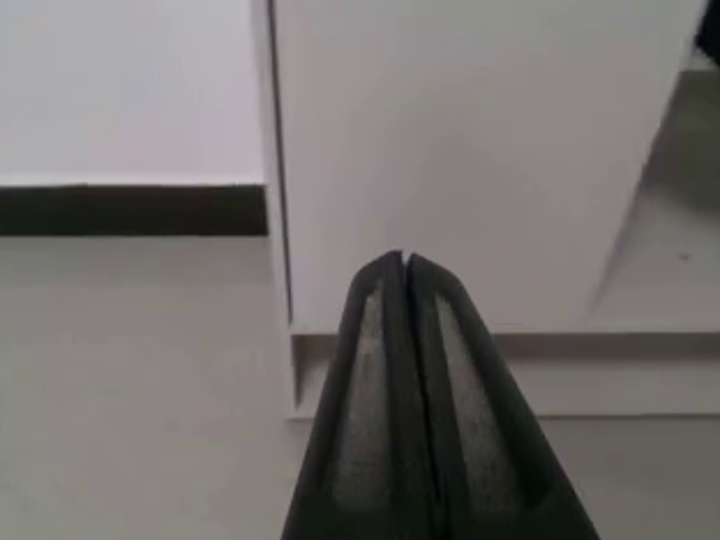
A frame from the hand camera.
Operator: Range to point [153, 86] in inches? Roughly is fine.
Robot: about 33 inches
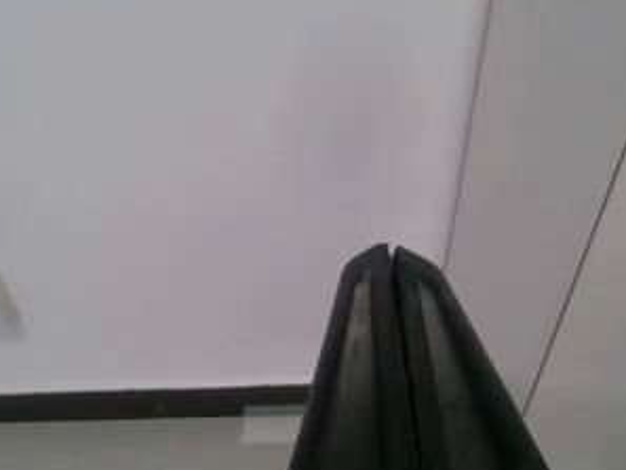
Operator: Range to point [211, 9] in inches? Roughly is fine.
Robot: about 27 inches
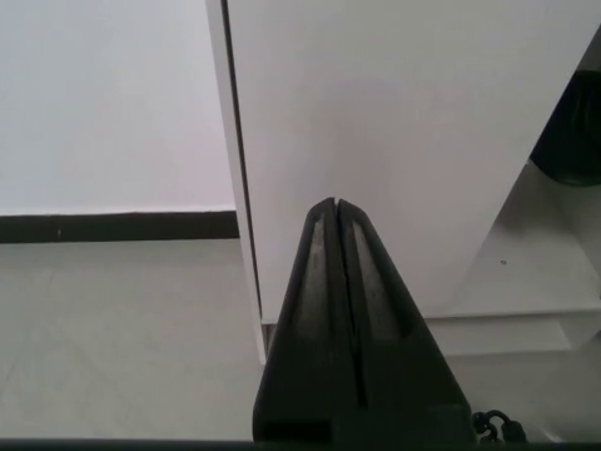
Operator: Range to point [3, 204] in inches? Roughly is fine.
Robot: about 32 inches
